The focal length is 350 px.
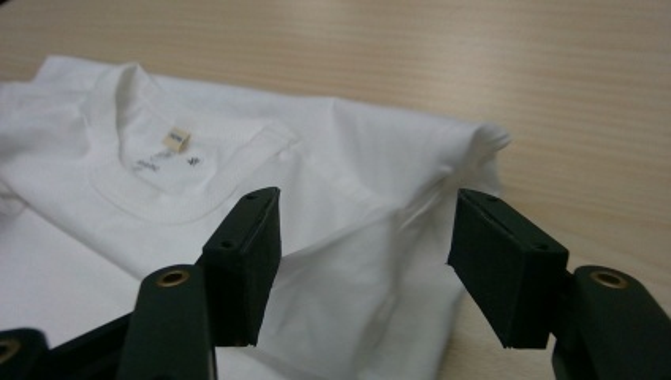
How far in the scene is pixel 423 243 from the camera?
0.460 feet

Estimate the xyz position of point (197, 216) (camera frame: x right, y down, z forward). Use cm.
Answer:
(-6.8, 1.3, 17.1)

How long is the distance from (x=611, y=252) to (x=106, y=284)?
0.215 metres

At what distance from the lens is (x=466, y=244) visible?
9.1cm

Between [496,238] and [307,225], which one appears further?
[307,225]

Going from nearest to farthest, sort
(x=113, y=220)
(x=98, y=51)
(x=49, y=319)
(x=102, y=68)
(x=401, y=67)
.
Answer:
1. (x=49, y=319)
2. (x=113, y=220)
3. (x=401, y=67)
4. (x=102, y=68)
5. (x=98, y=51)

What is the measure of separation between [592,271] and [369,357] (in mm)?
67

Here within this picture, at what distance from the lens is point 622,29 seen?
0.215m

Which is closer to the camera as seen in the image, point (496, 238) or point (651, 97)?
point (496, 238)

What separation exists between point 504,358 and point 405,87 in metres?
0.154

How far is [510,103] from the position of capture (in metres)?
0.191

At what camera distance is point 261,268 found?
0.080 meters

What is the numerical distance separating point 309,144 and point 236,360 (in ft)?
0.346

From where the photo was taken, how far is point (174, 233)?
0.547 ft

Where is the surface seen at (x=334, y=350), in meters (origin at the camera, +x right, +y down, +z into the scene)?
(0.000, 0.049, 0.105)

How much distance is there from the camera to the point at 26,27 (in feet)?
1.169

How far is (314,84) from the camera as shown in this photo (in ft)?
0.746
